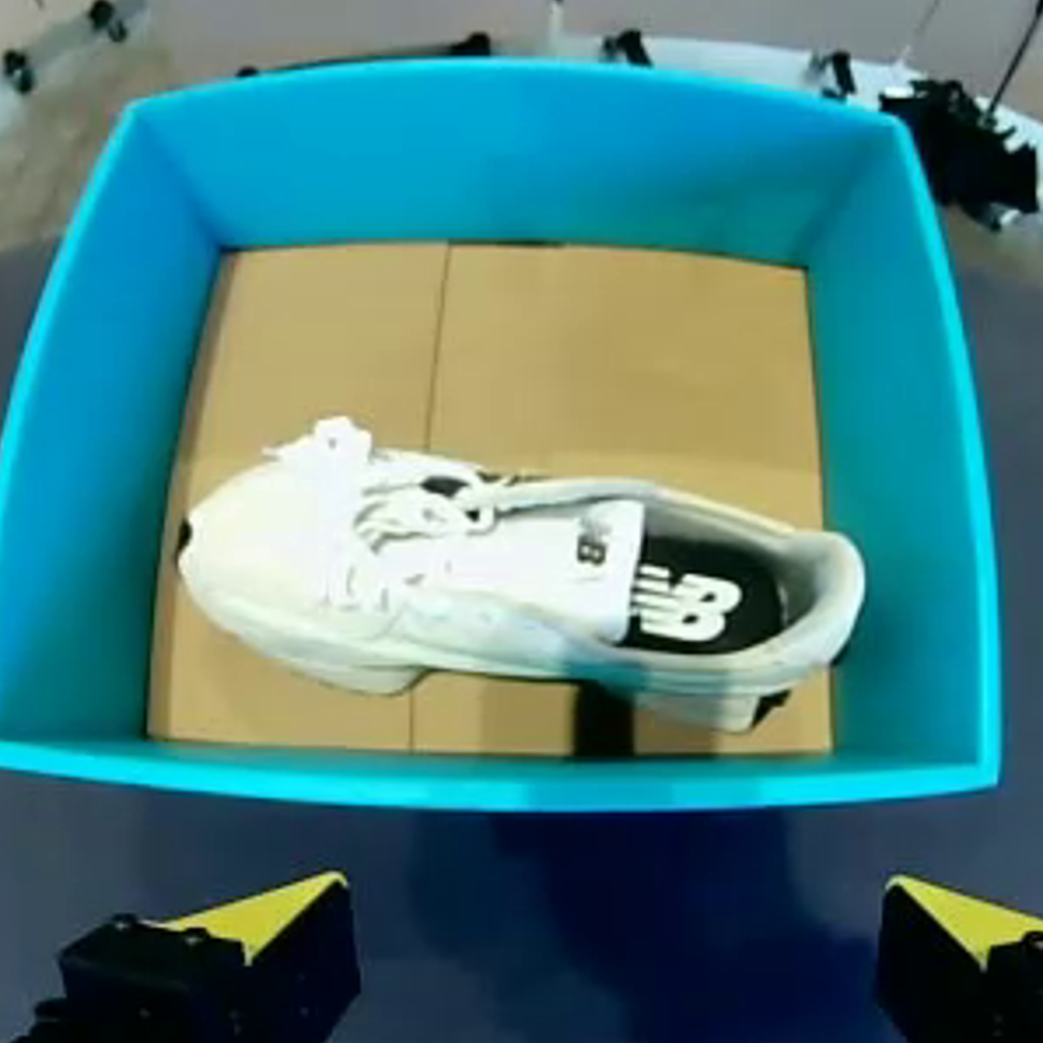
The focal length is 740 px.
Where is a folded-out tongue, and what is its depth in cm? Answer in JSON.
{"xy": [565, 565], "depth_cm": 25.7}
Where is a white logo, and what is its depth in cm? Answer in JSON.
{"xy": [691, 603], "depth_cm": 32.1}
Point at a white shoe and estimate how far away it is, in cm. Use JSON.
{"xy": [365, 565], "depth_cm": 26.4}
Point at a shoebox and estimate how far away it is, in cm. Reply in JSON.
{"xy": [418, 173], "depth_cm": 31.5}
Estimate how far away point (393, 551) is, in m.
0.264
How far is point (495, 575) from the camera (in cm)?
25.9
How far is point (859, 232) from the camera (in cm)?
32.6
